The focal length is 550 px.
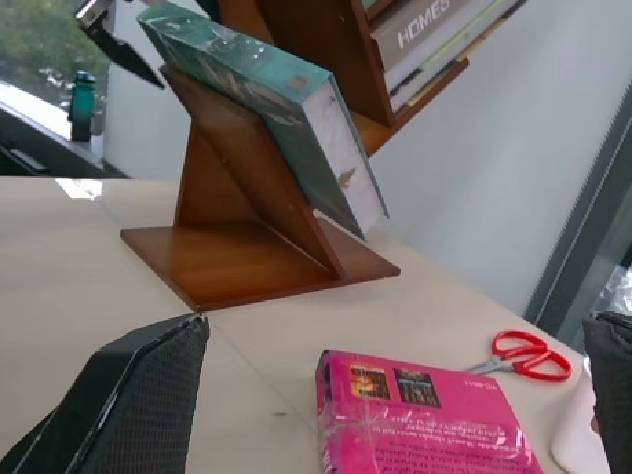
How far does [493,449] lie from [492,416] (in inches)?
1.48

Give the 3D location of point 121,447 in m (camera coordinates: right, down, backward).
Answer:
(-0.024, 0.026, -0.067)

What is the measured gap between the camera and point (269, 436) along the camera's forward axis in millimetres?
368

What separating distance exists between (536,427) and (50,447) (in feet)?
1.464

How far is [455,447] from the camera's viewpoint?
351 millimetres

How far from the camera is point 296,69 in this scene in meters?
0.392

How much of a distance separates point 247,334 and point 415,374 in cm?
15.1

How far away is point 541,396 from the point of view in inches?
18.93

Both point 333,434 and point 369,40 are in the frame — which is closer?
point 333,434

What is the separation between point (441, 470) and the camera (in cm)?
32.9

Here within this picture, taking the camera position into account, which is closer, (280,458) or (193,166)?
(280,458)

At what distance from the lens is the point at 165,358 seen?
84 mm

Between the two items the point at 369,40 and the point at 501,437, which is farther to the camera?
the point at 369,40

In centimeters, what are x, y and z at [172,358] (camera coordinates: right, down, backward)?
(-2.3, 2.0, -8.7)

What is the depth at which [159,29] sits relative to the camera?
1.545 ft

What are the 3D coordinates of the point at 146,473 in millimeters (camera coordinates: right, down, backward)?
(-23, 32, -73)

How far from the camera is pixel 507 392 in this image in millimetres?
474

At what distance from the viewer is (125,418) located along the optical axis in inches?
2.70

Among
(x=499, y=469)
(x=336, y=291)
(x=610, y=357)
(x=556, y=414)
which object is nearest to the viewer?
(x=610, y=357)

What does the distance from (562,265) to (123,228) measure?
59.0 cm

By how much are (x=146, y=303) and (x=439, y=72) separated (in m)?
0.382

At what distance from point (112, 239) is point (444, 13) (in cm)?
41.2

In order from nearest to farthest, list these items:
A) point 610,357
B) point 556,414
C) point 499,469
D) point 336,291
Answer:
1. point 610,357
2. point 499,469
3. point 556,414
4. point 336,291
